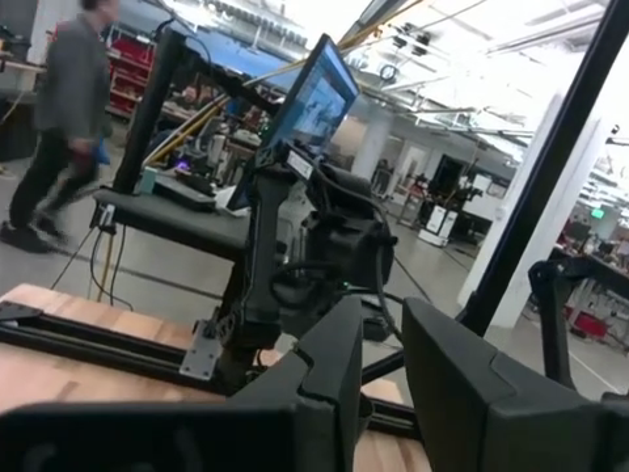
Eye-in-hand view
the point at <38, 24> observed depth	4.0 metres
the point at <210, 348> observed depth	0.7 metres
the point at <19, 116> observed depth	3.9 metres
